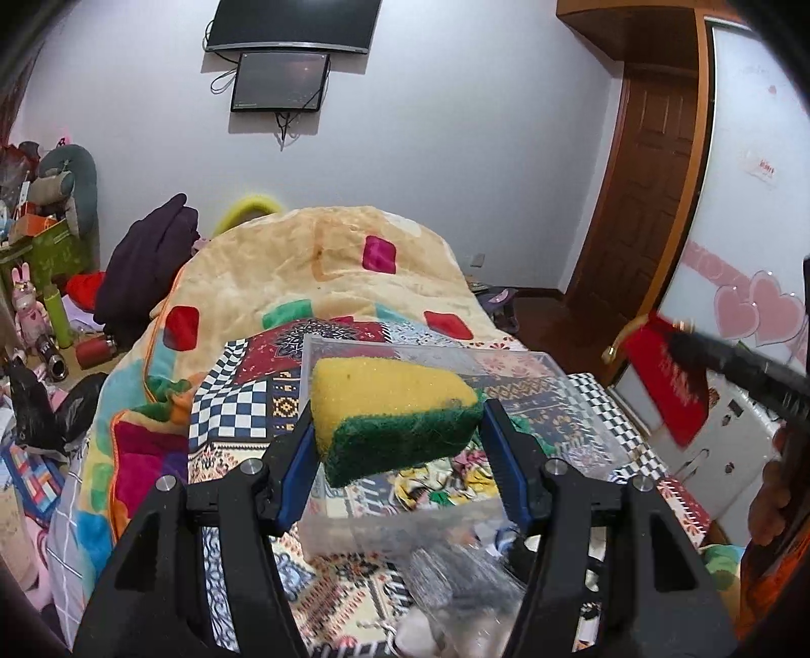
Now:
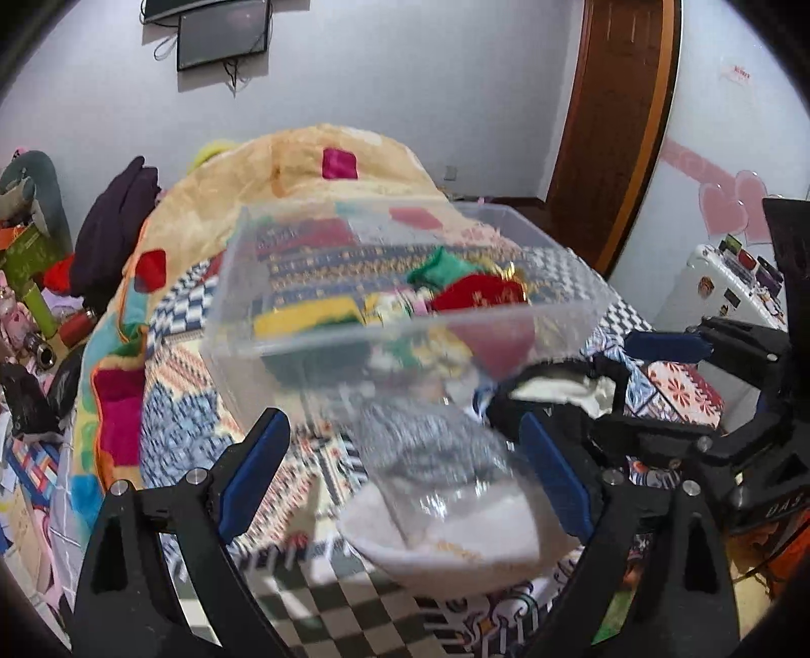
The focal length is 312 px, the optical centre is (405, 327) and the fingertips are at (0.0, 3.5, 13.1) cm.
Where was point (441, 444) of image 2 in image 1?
[480, 593]
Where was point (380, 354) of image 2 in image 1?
[422, 501]
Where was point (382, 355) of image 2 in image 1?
[423, 502]
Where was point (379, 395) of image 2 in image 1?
[422, 537]
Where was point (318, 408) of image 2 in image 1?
[367, 539]
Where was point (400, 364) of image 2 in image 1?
[437, 507]
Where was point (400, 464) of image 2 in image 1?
[449, 605]
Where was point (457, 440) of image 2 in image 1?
[492, 590]
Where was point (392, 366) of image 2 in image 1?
[430, 508]
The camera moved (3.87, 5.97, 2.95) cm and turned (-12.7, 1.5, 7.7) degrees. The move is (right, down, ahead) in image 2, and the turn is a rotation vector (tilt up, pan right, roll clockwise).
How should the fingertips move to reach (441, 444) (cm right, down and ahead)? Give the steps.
Same point in image 1: (480, 593)
Lens distortion: too large to triangulate
Estimated depth ≈ 11.6 cm
Right of the camera ≈ 1.4 cm
Down from the camera ≈ 4.6 cm
From the fingertips = (right, down, depth) - fingertips = (1.4, 4.6, 11.6) - (0.0, 3.5, 13.1) = (1.4, 1.1, -1.5) cm
Between the fingers? yes
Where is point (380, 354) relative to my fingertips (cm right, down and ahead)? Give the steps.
Same point in image 1: (422, 501)
Lens distortion: too large to triangulate
Estimated depth ≈ 14.4 cm
Right of the camera = (x - centre x) · depth / focal length = (380 - 405) · 14.4 / 312 = -1.2 cm
Down from the camera = (y - centre y) · depth / focal length = (354 - 327) · 14.4 / 312 = 1.2 cm
From the fingertips = (right, down, depth) - fingertips = (-1.2, 1.2, 14.4) - (0.0, 3.5, 13.1) = (-1.2, -2.3, 1.3) cm
Between the fingers? no
